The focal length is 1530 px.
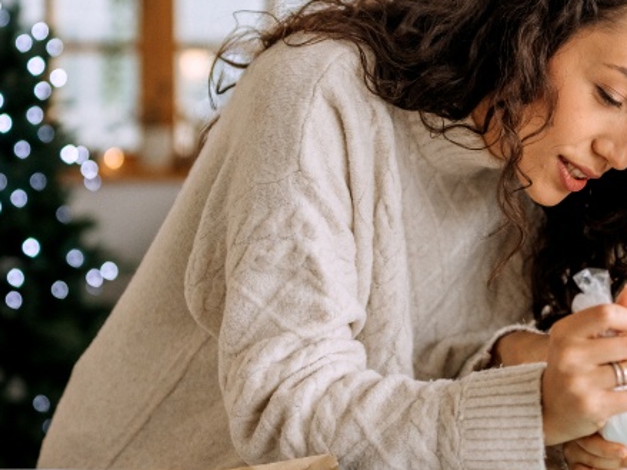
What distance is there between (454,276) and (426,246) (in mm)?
64

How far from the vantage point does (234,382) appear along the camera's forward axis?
4.57 ft

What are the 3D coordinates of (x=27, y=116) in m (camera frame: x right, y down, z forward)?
(-0.80, -0.34, 4.44)

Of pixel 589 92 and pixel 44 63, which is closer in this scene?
pixel 589 92

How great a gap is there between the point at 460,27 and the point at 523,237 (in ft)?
0.90

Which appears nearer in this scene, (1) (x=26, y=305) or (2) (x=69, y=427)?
(2) (x=69, y=427)

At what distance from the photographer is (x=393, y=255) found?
5.11 feet

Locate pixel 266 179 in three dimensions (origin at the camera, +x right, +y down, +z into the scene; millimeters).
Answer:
(-43, -52, 1441)

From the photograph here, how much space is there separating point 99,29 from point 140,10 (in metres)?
0.18

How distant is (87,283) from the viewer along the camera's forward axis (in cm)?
453

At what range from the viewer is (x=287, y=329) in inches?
54.9

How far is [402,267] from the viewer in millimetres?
1573

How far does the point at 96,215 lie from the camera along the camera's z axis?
19.0 ft

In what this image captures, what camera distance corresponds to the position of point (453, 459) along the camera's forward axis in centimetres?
133

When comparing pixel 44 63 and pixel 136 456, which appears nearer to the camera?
pixel 136 456

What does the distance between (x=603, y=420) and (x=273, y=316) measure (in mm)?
320

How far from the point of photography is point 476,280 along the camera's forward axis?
173 cm

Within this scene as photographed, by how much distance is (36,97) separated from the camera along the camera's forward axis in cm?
446

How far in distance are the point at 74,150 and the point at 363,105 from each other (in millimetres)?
3146

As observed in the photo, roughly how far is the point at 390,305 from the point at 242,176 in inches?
8.7

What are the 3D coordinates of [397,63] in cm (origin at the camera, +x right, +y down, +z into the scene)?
(9, -18, 157)
